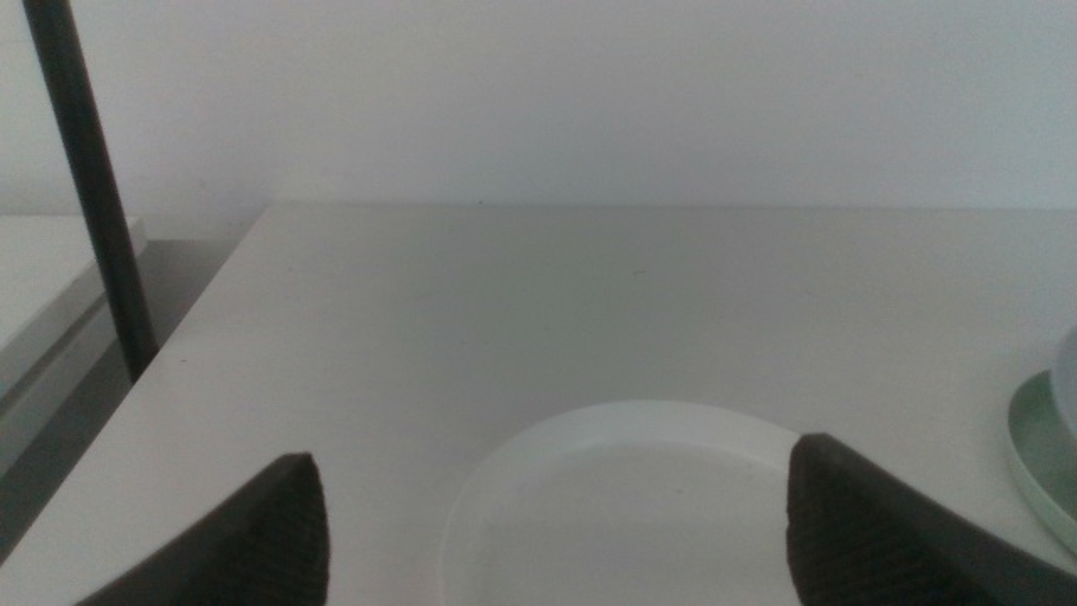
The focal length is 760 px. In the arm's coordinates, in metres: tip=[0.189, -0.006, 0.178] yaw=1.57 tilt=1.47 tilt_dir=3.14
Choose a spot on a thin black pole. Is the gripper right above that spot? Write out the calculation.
Thin black pole: pixel (95, 201)
Spot straight below the gripper: below the image
Offset right in the image ≈ -0.231 m
Offset up in the image ≈ 0.289 m
Image right, in the arm's axes = (cos(yaw), sin(yaw)) = (cos(1.57), sin(1.57)) = (0.001, 1.000)
Image up, in the arm's axes = (-sin(yaw), cos(yaw)) = (-1.000, 0.001)
Move = offset right * image right + offset up * image up = -0.231 * (0.001, 1.000) + 0.289 * (-1.000, 0.001) = (-0.289, -0.231) m
New position = tip + move = (0.189, -0.006) + (-0.289, -0.231) = (-0.100, -0.237) m
Length of the move = sqrt((-0.289)^2 + (-0.231)^2) = 0.370 m
Lined up (within 0.02 m)? 0.370 >= 0.02, so no
